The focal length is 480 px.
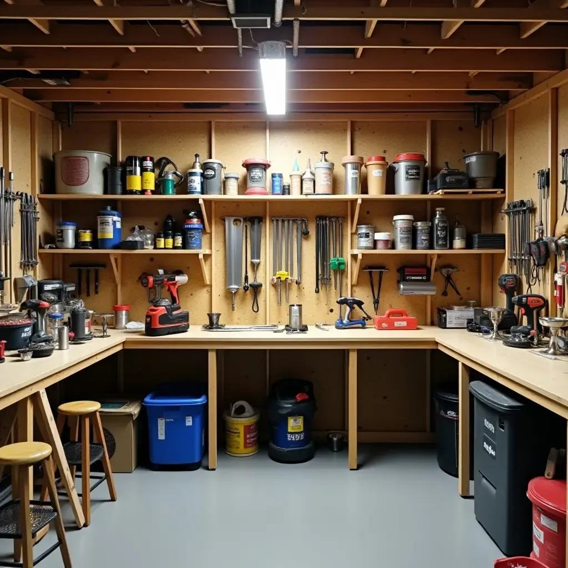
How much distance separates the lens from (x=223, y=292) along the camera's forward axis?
4.14 metres

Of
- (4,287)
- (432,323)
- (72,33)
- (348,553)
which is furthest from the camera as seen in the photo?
(432,323)

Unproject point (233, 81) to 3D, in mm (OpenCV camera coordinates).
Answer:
(-369, -1470, 3465)

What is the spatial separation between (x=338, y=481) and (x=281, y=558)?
38.1 inches

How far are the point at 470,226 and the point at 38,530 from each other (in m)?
3.71

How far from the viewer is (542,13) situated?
8.16 ft

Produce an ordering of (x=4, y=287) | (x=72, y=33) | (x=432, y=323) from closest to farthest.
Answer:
(x=72, y=33) → (x=4, y=287) → (x=432, y=323)

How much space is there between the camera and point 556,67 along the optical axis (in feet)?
10.2

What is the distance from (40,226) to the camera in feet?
12.8

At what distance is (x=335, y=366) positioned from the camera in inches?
163

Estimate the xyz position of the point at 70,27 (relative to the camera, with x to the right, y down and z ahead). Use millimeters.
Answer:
(-1278, -1533, 2848)

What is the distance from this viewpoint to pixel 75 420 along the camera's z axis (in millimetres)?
3207

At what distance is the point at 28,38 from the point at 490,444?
3481mm

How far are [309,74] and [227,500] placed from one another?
2948mm

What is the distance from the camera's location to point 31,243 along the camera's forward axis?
372 centimetres

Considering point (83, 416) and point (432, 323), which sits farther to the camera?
point (432, 323)

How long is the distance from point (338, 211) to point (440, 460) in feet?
6.97

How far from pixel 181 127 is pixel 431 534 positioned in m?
3.55

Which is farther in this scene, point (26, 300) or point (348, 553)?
point (26, 300)

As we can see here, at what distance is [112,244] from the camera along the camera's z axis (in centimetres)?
388

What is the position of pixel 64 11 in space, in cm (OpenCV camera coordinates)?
(-114, -141, 247)

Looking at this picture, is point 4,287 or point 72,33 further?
point 4,287

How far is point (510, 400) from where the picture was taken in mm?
2365
